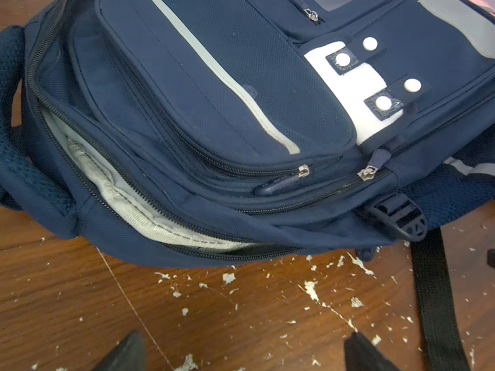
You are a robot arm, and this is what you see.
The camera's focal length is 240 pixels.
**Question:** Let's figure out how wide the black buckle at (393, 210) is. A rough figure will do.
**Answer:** approximately 28 millimetres

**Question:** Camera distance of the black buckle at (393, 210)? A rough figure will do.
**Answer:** approximately 173 millimetres

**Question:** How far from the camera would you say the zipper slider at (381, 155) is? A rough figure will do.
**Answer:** approximately 165 millimetres

